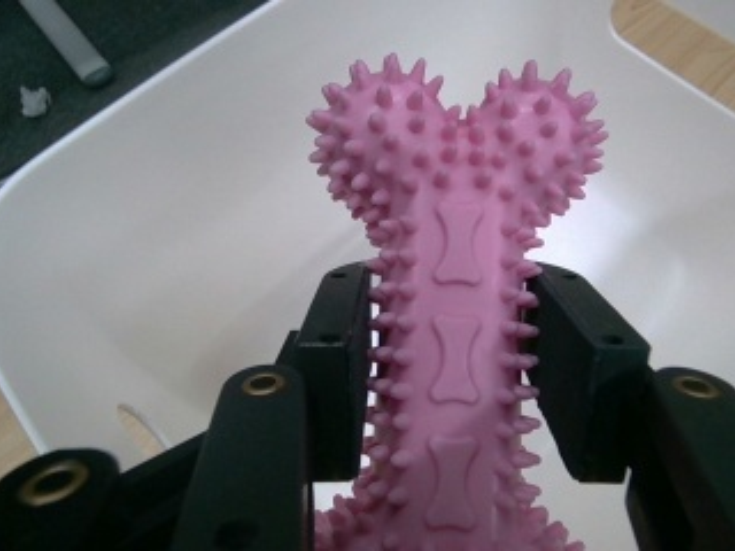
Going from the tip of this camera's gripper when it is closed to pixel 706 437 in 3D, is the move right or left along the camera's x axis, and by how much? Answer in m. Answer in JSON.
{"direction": "right", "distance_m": 0.022}

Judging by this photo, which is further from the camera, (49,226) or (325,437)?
(49,226)

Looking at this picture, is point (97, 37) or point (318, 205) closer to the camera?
point (318, 205)

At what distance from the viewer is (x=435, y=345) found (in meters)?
0.07

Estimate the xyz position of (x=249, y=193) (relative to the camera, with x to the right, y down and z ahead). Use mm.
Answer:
(-48, -33, 206)

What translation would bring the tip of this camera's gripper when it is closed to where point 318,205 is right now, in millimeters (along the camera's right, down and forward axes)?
(-41, -42, 135)

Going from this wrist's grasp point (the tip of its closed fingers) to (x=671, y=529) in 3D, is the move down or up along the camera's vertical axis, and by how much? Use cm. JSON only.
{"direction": "down", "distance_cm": 2.3}

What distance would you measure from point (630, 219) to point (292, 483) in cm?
27.6

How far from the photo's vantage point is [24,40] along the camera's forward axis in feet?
4.20

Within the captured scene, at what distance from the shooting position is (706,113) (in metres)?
0.21

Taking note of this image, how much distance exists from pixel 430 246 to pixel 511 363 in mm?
22

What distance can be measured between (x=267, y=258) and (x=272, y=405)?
189 mm

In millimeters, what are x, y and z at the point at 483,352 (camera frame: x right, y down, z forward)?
(18, 12, 74)

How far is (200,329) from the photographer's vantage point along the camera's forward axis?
0.23 metres

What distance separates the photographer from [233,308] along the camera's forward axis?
24.9 cm

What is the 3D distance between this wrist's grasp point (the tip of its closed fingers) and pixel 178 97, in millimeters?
103

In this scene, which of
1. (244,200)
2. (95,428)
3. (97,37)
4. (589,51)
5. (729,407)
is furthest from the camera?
(97,37)

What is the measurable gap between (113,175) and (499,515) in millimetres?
141

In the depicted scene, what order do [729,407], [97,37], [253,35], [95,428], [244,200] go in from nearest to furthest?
[729,407], [95,428], [253,35], [244,200], [97,37]

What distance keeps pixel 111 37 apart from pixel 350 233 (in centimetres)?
132.5

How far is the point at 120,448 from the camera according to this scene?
131 millimetres

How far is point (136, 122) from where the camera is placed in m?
0.15

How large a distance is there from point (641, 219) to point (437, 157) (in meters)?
0.24

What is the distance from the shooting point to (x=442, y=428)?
0.235 feet

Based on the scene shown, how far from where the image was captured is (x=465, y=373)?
0.07 meters

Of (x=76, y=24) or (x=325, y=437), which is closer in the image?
(x=325, y=437)

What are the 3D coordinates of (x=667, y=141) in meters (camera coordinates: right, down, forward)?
(0.148, -0.066, 0.235)
